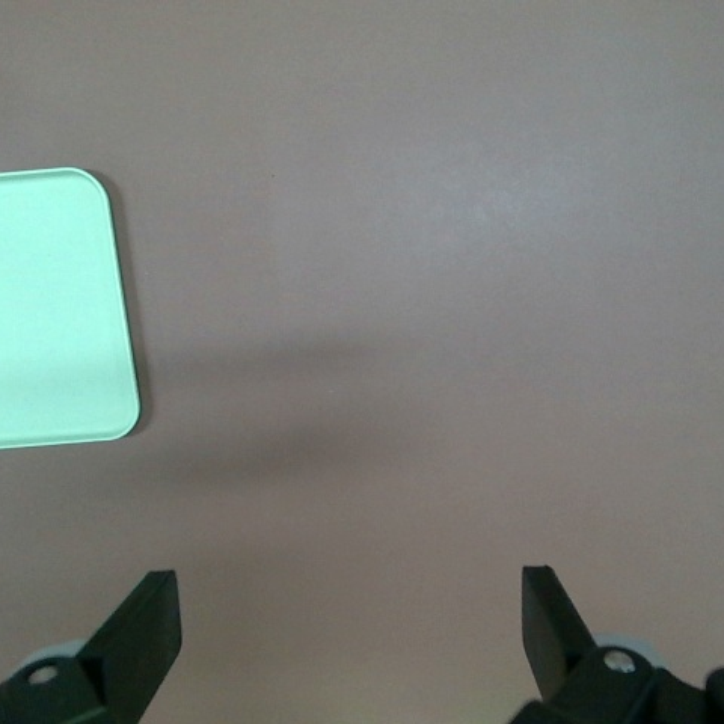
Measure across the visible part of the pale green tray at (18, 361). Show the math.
True span ≈ 26.7 cm
Edges: (1, 174), (22, 445)
Span in the image = √((22 − 1)² + (445 − 174)²) = 272 px
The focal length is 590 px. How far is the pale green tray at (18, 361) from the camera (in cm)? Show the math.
Depth = focal length × true span ÷ span in the image = 590 × 26.7 ÷ 272 = 57.9 cm
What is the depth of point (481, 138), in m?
0.544
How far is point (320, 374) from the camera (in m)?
0.583
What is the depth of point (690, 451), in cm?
59.7
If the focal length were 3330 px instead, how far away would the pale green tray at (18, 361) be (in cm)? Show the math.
Depth = focal length × true span ÷ span in the image = 3330 × 26.7 ÷ 272 = 326.9 cm
